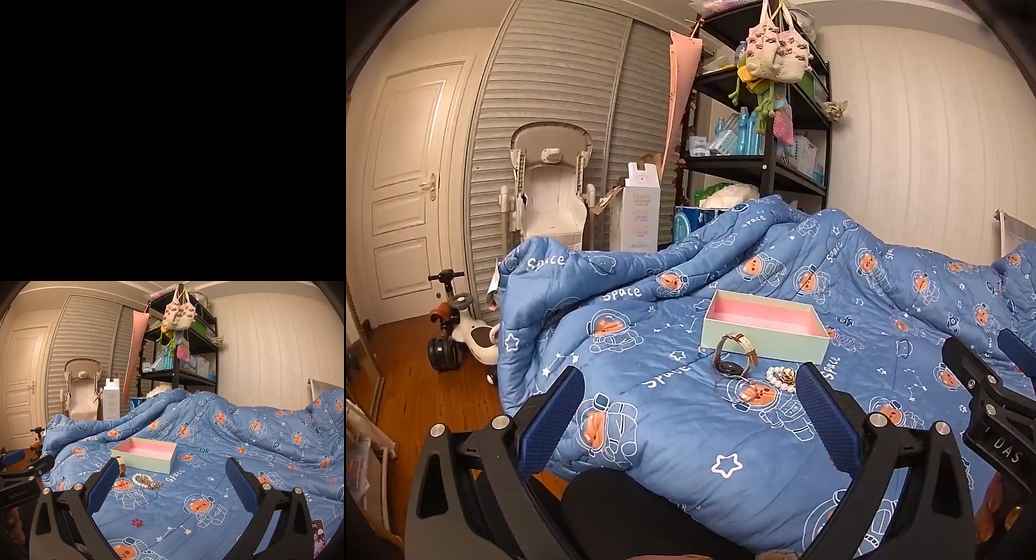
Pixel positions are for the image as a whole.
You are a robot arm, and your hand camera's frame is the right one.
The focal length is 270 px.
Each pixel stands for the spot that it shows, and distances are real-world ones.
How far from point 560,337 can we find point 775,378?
12.19 inches

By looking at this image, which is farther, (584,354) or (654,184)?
(654,184)

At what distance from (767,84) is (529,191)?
1231 millimetres

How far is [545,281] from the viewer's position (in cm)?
38.3

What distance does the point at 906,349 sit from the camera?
0.395m

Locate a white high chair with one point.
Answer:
(548, 189)

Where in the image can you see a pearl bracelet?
(777,380)

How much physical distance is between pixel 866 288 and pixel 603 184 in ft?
5.086

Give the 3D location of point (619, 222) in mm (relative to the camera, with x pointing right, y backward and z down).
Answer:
(-217, -772, -207)

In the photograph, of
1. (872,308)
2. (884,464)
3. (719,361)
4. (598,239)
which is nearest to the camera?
(884,464)

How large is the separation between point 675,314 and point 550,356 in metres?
0.241

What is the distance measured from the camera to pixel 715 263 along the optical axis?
1.972 feet

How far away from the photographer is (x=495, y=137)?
940 mm

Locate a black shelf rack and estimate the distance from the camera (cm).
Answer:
(769, 147), 83.9 cm

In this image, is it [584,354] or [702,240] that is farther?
[702,240]

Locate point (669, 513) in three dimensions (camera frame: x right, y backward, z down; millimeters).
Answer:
(-18, -171, 199)

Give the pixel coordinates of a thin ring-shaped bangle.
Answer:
(736, 389)

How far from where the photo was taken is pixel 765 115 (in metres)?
0.747

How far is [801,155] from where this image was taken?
112.0 cm

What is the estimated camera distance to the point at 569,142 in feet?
3.898

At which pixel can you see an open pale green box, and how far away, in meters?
(762, 334), 0.378 meters

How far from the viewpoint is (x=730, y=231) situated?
70.8 centimetres

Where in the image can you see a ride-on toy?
(462, 332)
